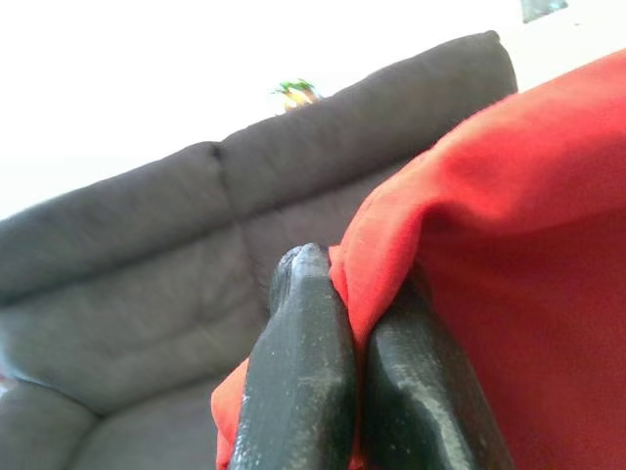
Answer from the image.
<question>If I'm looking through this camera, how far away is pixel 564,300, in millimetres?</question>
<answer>approximately 81 millimetres</answer>
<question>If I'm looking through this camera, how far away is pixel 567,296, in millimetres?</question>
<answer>approximately 80 millimetres</answer>
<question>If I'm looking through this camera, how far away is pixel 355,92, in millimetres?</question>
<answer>approximately 846 millimetres</answer>
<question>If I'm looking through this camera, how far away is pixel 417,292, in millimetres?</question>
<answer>approximately 66 millimetres</answer>
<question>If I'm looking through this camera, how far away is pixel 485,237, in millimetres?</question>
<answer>approximately 67 millimetres</answer>
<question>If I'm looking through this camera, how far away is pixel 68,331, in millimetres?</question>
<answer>approximately 892 millimetres</answer>
